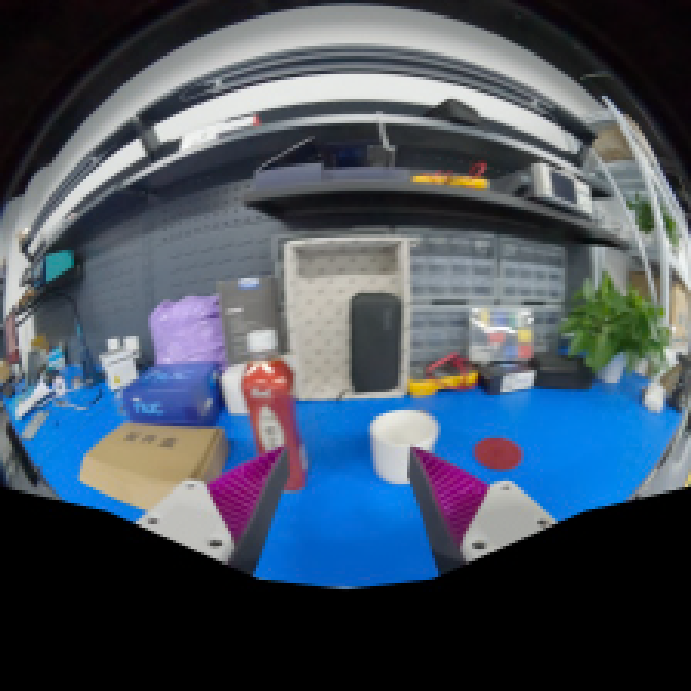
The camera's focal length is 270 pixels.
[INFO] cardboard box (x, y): (152, 464)
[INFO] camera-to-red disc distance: 14 inches
